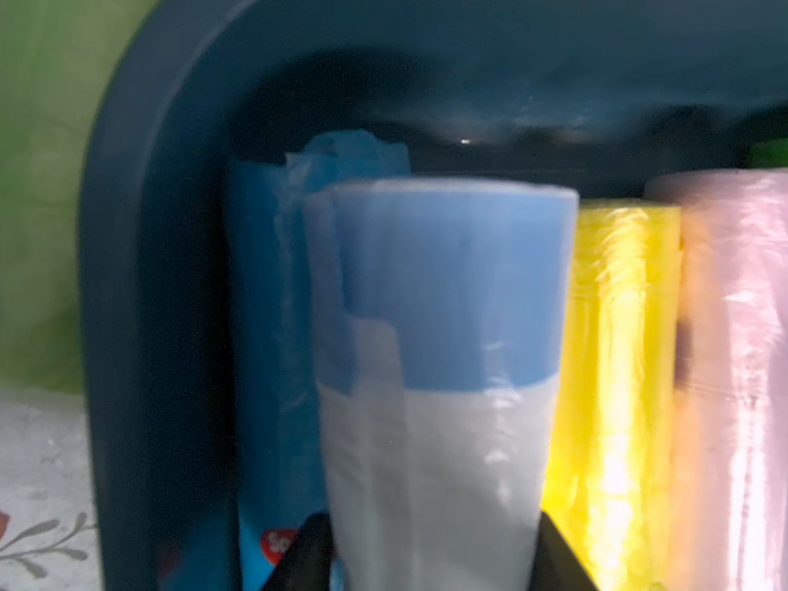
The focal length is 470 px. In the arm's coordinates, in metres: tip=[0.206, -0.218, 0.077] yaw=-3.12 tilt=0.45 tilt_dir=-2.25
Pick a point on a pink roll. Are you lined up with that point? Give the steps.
Pink roll: pixel (755, 216)
Where the gripper would land: (424, 536)
Offset right in the picture: about 0.096 m
Offset up in the picture: about 0.059 m
Picture right, in the arm's axes = (cos(yaw), sin(yaw)) = (cos(-3.12), sin(-3.12)) = (-1.000, -0.022)
Picture up, in the arm's axes = (-sin(yaw), cos(yaw)) = (0.022, -1.000)
Move = offset right * picture right + offset up * picture up = 0.096 * (-1.000, -0.022) + 0.059 * (0.022, -1.000) = (-0.095, -0.061) m
Goal = tip + move = (0.206, -0.218) + (-0.095, -0.061) = (0.111, -0.279) m
Length of the move = sqrt((-0.095)^2 + (-0.061)^2) = 0.113 m
Lined up (within 0.02 m)? 0.113 >= 0.02, so no
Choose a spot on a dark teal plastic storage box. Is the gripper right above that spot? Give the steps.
Dark teal plastic storage box: pixel (560, 49)
Where the gripper would land: (424, 536)
Offset right in the picture: about 0.039 m
Offset up in the picture: about 0.096 m
Picture right, in the arm's axes = (cos(yaw), sin(yaw)) = (cos(-3.12), sin(-3.12)) = (-1.000, -0.022)
Picture up, in the arm's axes = (-sin(yaw), cos(yaw)) = (0.022, -1.000)
Move = offset right * picture right + offset up * picture up = 0.039 * (-1.000, -0.022) + 0.096 * (0.022, -1.000) = (-0.037, -0.097) m
Goal = tip + move = (0.206, -0.218) + (-0.037, -0.097) = (0.169, -0.315) m
Length of the move = sqrt((-0.037)^2 + (-0.097)^2) = 0.104 m
Lined up (within 0.02 m)? 0.104 >= 0.02, so no
